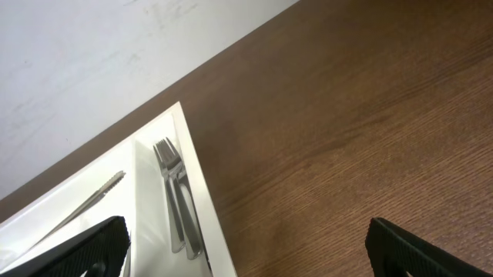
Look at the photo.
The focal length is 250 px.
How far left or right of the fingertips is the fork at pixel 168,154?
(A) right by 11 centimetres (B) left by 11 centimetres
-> (B) left by 11 centimetres
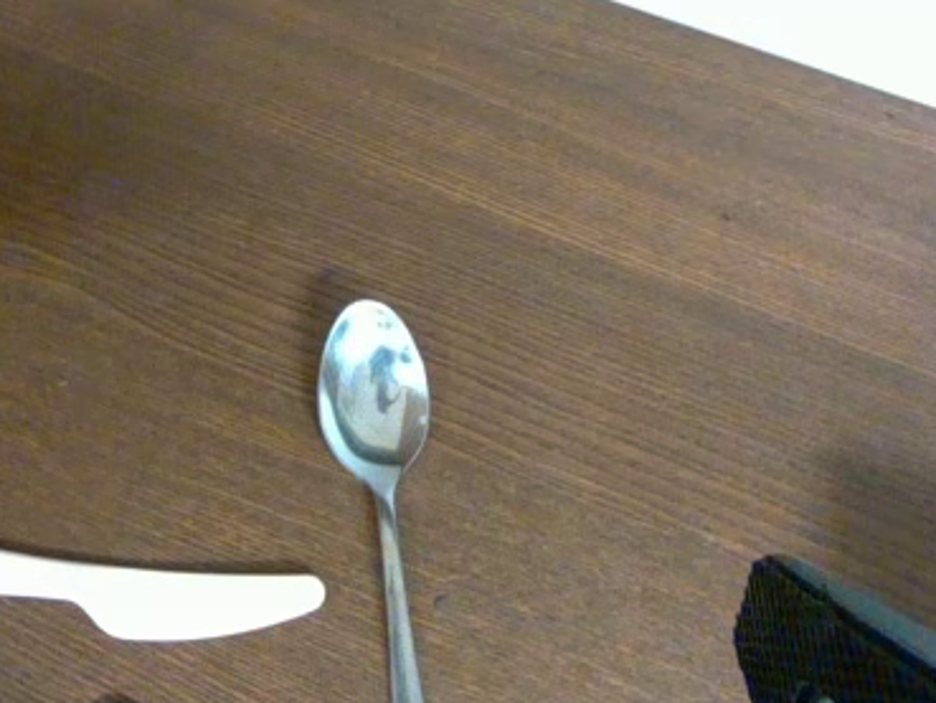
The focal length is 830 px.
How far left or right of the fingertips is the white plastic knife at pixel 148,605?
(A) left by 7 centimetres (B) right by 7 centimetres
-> (A) left by 7 centimetres
